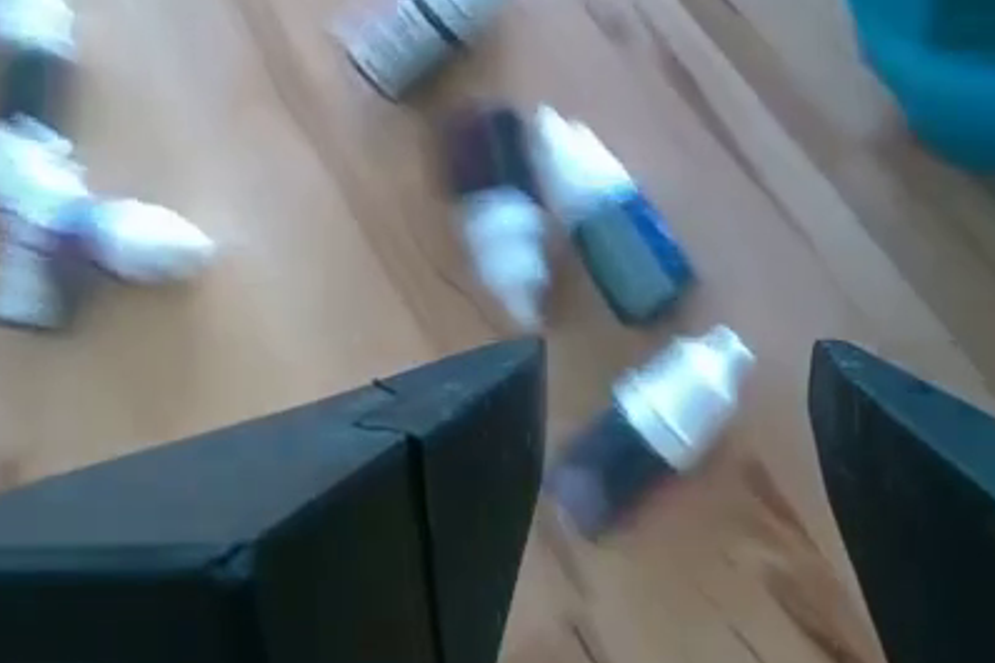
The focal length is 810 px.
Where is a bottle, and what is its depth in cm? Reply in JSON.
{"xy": [643, 444], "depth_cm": 15.5}
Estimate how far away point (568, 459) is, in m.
0.161
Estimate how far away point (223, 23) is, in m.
0.236
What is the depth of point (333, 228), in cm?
20.8
